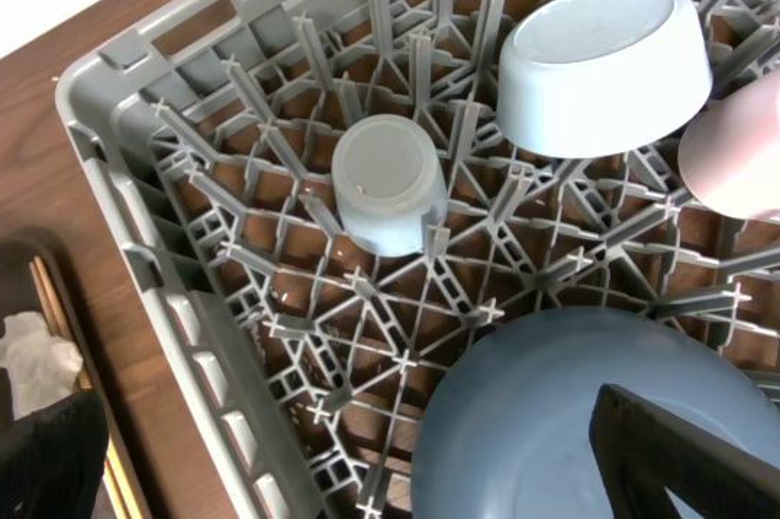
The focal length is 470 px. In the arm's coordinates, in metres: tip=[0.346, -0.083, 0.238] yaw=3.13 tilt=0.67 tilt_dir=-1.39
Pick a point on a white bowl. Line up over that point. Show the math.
White bowl: pixel (605, 70)
Where the gripper would land: (403, 385)
Gap right in the image ≈ 0.107 m
Gap up in the image ≈ 0.157 m
Image right, in the arm's axes = (cos(yaw), sin(yaw)) = (cos(3.13), sin(3.13)) = (-1.000, 0.012)
Image up, in the arm's axes = (-sin(yaw), cos(yaw)) = (-0.012, -1.000)
Move = gap right × image right + gap up × image up = 0.107 × (-1.000, 0.012) + 0.157 × (-0.012, -1.000) = (-0.109, -0.156) m
Goal = tip + move = (0.346, -0.083) + (-0.109, -0.156) = (0.237, -0.239) m
Distance to move = √((-0.109)² + (-0.156)²) = 0.190 m
Lined up to begin with (within 0.02 m)? 0.190 ≥ 0.02, so no
